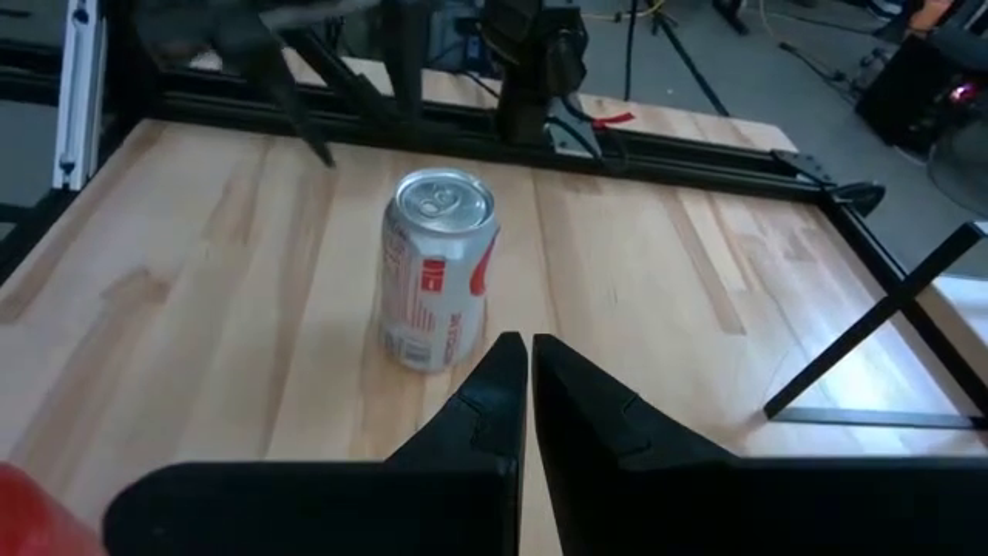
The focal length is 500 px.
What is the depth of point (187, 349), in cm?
31.1
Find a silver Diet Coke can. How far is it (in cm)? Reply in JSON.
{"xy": [440, 229], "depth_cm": 25.4}
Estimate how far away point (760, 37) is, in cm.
374.4
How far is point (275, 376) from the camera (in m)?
0.311
